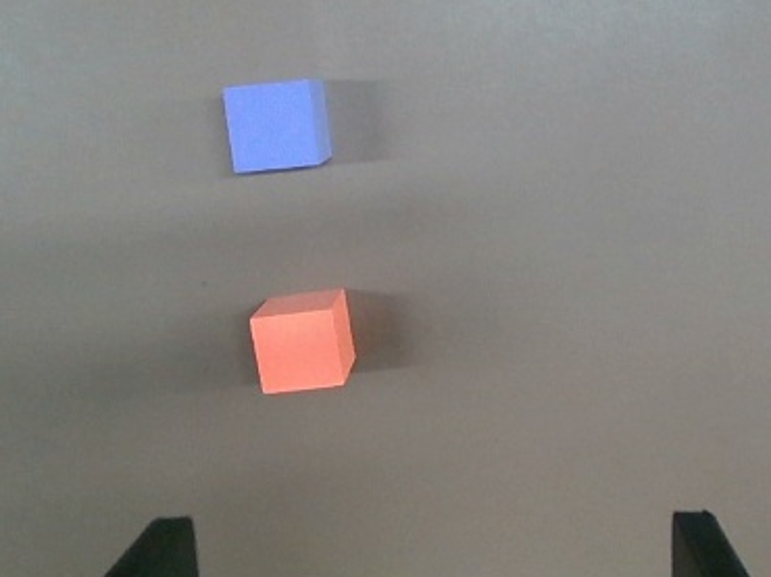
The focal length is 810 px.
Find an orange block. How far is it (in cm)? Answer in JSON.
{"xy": [301, 330], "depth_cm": 59.1}
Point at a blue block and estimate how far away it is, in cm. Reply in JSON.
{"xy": [278, 121], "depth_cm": 55.9}
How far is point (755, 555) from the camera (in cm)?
69.8
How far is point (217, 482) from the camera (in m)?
0.676
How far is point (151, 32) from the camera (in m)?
0.602
